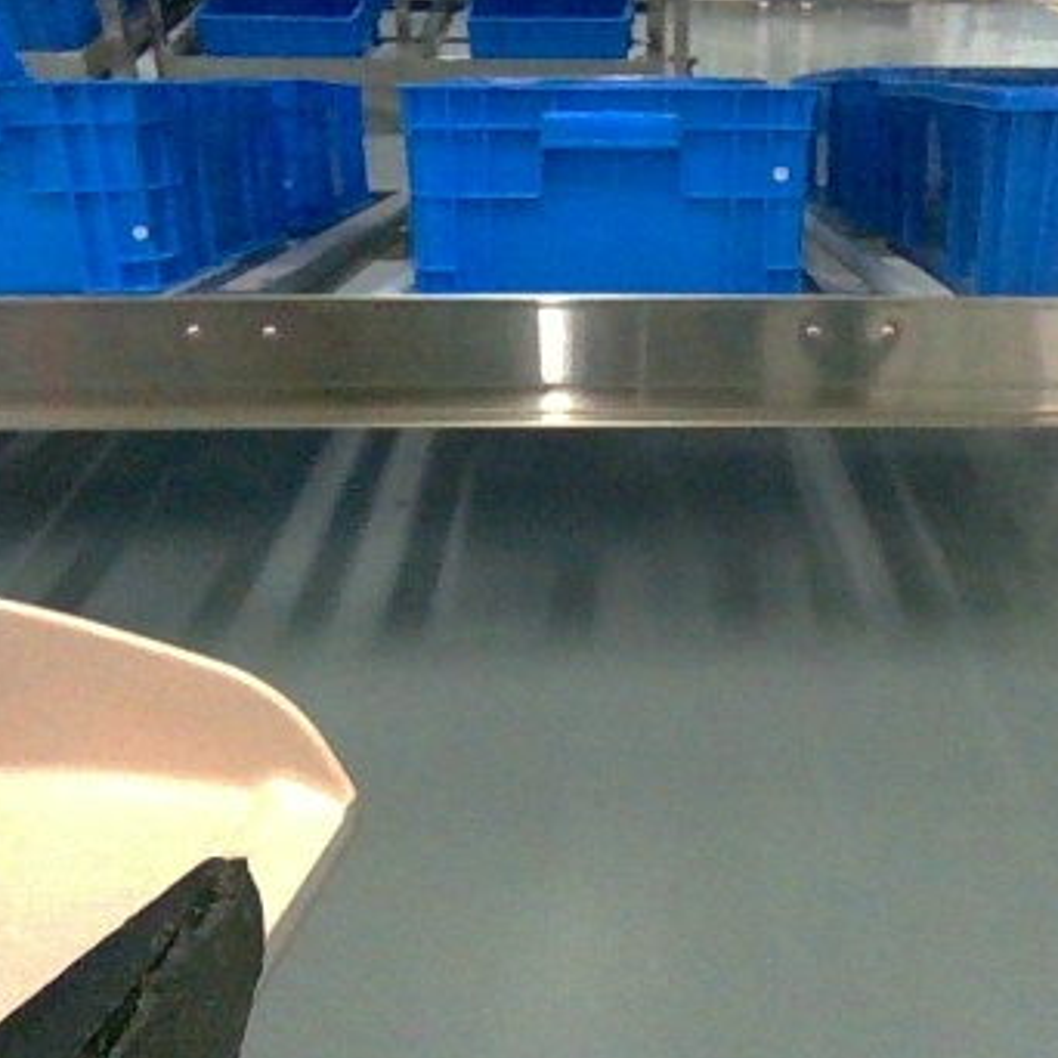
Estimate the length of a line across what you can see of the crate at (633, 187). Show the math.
Physical size ~ 29.0 cm
Edge pixels: (412, 187), (805, 187)
Apparent size = 805 - 412 = 393 px
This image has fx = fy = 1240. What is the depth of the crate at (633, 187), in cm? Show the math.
Distance = focal length * physical size / apparent size = 1240 * 29.0 / 393 = 91.5 cm
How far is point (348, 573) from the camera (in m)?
1.240
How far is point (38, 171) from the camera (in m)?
0.985
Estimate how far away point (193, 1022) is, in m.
0.087
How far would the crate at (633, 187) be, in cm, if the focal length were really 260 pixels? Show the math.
Distance = focal length * physical size / apparent size = 260 * 29.0 / 393 = 19.2 cm
